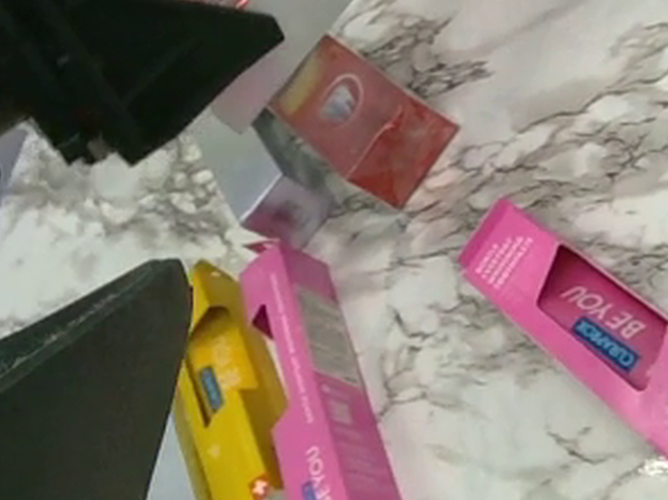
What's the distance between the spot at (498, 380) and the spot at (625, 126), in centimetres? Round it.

Approx. 13 centimetres.

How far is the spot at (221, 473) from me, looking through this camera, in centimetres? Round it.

Approx. 44 centimetres.

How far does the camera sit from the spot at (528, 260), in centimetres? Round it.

Approx. 36 centimetres.

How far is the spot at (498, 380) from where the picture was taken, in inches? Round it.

Approx. 15 inches.

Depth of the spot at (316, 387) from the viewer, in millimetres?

Approx. 417 millimetres.

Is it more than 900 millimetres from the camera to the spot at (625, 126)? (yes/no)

No.

